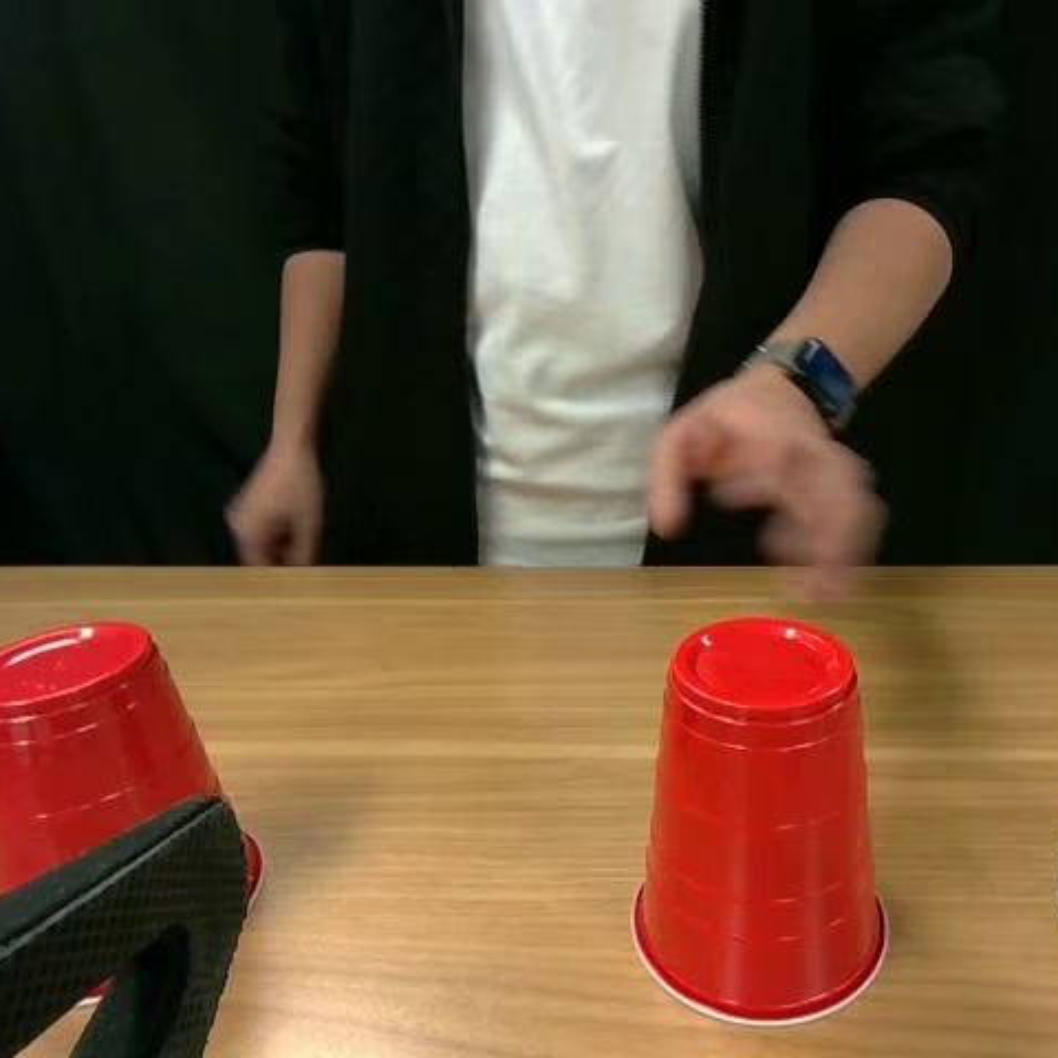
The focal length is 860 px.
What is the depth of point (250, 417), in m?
0.80
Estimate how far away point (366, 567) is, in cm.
66.6
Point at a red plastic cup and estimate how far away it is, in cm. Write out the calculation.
Pixel: (759, 915)
Endpoints: (653, 822), (867, 822)
Size in the image = 867 - 653 = 214 px
Physical size ≈ 7.2 cm
Distance from the camera = focal length * physical size / size in the image = 860 * 7.2 / 214 = 28.9 cm
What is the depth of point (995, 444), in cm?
80.8
